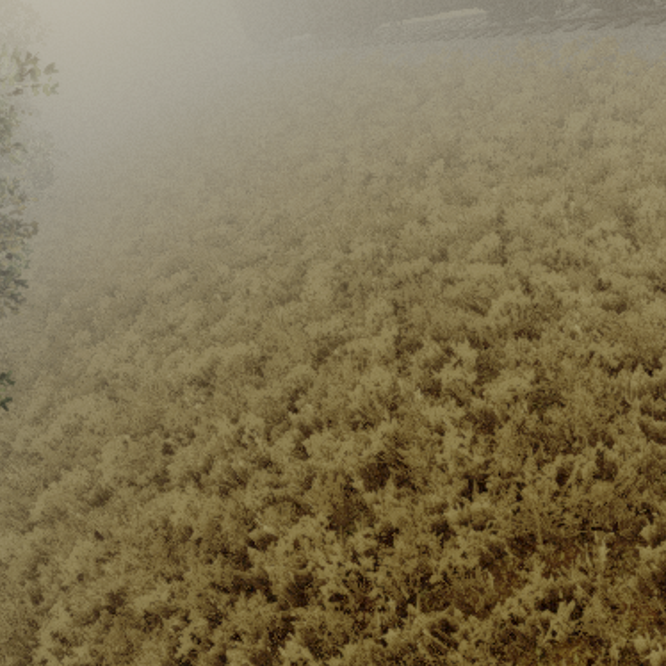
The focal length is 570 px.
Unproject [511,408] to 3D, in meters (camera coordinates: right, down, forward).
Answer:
(2.08, 0.87, 6.36)

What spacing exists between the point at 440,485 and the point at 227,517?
2561mm

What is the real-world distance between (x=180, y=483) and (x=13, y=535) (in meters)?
2.42

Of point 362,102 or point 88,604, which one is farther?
point 362,102

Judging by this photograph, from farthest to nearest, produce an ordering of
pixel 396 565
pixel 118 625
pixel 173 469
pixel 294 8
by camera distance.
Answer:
pixel 294 8 > pixel 173 469 > pixel 118 625 > pixel 396 565

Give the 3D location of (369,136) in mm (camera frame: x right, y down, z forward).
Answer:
(1200, -6059, 17710)

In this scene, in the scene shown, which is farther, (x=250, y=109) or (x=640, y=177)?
(x=250, y=109)

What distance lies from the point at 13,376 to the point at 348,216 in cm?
838

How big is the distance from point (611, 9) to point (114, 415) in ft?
53.2

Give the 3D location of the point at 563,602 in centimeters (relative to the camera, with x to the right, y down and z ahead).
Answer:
(192, 224, 450)

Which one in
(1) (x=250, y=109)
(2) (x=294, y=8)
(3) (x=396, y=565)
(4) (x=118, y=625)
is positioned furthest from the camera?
(2) (x=294, y=8)

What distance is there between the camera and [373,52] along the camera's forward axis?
26436mm

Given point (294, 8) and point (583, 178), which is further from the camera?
point (294, 8)

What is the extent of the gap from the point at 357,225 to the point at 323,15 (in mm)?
24917

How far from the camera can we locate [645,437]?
17.0 feet

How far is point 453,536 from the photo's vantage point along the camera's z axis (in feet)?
17.8

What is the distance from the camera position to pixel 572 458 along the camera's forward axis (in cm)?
531

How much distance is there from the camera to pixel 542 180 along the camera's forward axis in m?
10.1

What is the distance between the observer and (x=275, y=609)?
5.74m

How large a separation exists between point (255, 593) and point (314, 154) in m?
15.5

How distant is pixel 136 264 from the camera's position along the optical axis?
16.3 meters

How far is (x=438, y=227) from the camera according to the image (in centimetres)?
1034
